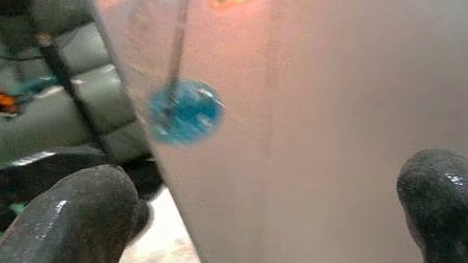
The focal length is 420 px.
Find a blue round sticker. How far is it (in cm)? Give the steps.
Location: (186, 110)
Endpoints: (149, 112), (222, 112)
Span in pixels = 222 − 149 = 73 px
True span ≈ 7.5 cm
Depth = focal length × true span ÷ span in pixels = 420 × 7.5 ÷ 73 = 43.2 cm
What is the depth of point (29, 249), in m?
0.064
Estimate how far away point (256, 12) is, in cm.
39.9
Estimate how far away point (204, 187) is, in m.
0.484
